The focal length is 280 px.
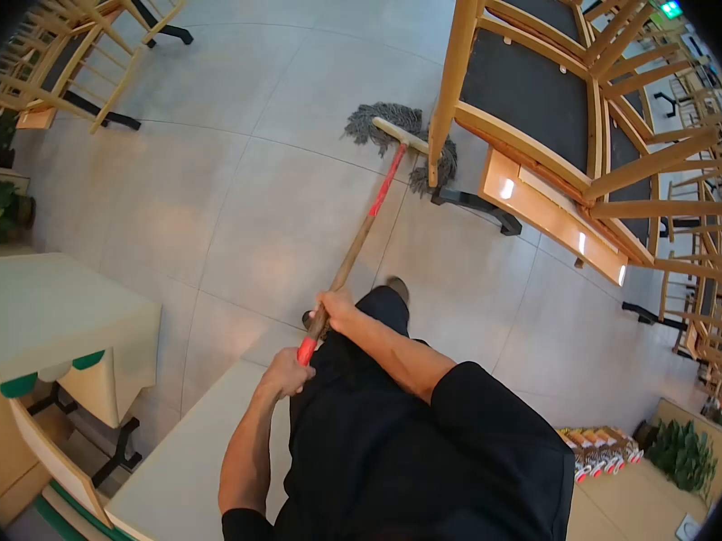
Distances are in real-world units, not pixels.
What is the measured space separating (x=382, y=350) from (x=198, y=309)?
116.0 cm

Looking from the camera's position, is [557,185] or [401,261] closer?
[557,185]

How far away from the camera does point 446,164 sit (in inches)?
47.30

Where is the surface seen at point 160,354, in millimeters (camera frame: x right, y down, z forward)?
(-1130, 464, 1221)

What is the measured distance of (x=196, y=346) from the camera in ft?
4.06

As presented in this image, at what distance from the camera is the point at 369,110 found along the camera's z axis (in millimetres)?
1191

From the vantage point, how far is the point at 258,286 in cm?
125.9

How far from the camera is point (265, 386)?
0.40 m

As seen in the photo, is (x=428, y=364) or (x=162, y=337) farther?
(x=162, y=337)

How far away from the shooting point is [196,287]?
121.4cm

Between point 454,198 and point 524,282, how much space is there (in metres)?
0.62

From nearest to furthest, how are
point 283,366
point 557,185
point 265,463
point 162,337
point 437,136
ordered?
1. point 265,463
2. point 283,366
3. point 557,185
4. point 437,136
5. point 162,337

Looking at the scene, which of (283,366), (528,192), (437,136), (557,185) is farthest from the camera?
(437,136)

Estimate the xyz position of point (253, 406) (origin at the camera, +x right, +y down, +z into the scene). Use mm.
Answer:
(-165, 210, 371)

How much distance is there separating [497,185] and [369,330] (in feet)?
1.32

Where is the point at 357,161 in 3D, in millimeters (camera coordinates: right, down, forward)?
(-12, -506, 1220)

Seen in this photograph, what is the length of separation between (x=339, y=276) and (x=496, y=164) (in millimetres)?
431

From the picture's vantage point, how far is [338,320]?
51.2 centimetres

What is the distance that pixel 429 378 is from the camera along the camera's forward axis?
1.324ft

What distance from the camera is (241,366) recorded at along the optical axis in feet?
4.04

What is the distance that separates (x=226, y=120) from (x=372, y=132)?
71.5 cm

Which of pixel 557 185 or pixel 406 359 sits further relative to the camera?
pixel 557 185

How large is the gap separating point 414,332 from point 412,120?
1.03m
